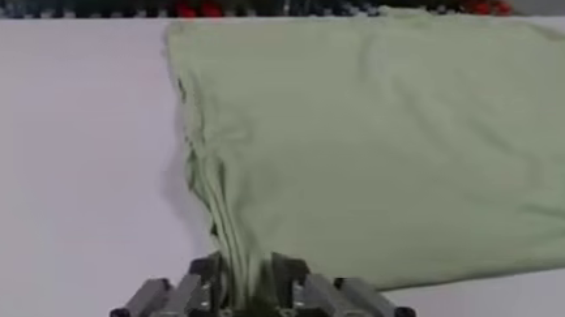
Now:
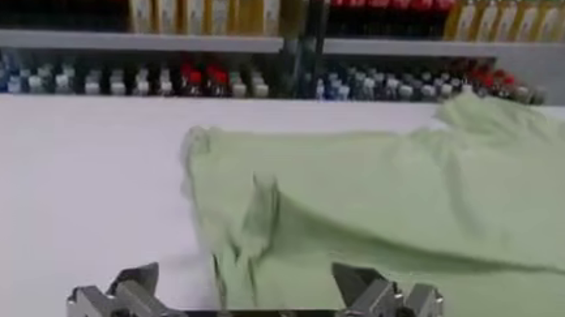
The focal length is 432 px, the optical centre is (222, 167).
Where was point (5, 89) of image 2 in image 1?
hidden
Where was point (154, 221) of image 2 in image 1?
[125, 103]
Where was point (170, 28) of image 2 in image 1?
out of view
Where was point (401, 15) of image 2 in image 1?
out of view
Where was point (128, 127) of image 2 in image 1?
[110, 41]
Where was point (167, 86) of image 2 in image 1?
hidden
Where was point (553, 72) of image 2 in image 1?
out of view
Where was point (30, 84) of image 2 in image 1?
hidden
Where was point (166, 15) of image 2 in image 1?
out of view
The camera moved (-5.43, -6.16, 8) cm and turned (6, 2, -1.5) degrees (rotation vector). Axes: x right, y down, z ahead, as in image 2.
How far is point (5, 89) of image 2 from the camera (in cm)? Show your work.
Same point in image 1: hidden, so can't triangulate
Depth by eye ≈ 124.4 cm
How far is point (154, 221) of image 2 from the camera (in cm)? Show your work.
Same point in image 1: (125, 103)
Lens distortion: small
Without the rotation = (125, 103) rotated by (-6, -2, 1.5) degrees = (111, 146)
Parallax in y = 146 - 221 = -75 px
Pixels from centre = 146 - 167 = -21 px
Depth = (focal length · move down - pixels from centre · move ahead) / parallax = (432 · (-6.16) - (-21) · 8) / (-75) = (-2661.12 - (-168)) / (-75) = -2493.12 / (-75) = 33.2 cm
